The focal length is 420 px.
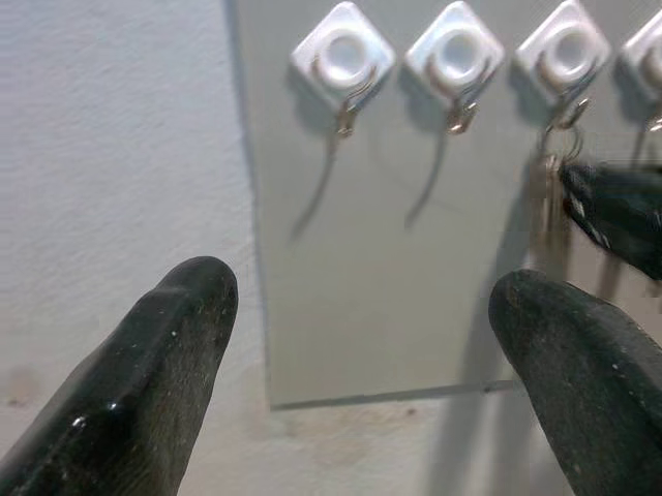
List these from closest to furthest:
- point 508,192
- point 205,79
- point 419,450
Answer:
point 205,79 < point 508,192 < point 419,450

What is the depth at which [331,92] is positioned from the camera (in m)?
0.217

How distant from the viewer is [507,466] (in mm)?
303

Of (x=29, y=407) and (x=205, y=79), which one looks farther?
(x=29, y=407)

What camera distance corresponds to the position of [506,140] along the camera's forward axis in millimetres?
236

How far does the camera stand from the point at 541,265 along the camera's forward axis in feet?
0.847

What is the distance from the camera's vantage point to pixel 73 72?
8.24 inches

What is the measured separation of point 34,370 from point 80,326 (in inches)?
1.64

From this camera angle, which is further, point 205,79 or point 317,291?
point 317,291

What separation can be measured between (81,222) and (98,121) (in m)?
0.057

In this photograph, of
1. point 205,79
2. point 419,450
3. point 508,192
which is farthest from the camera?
point 419,450

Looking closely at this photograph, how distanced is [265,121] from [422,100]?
86mm

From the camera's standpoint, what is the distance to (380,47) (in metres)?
0.213

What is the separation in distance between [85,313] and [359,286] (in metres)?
0.163

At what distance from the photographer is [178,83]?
0.216 m

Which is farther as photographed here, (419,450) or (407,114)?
(419,450)

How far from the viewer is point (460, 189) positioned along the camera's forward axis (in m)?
0.241

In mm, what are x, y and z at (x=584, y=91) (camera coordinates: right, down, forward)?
(141, -89, 233)

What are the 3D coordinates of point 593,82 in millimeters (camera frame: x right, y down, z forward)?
(145, -94, 233)

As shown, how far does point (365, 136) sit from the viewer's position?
8.97 inches

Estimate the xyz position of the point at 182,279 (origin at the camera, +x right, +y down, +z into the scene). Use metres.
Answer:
(-0.031, 0.006, 0.084)

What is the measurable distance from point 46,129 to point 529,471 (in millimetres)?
384

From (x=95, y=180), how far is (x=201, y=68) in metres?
0.083
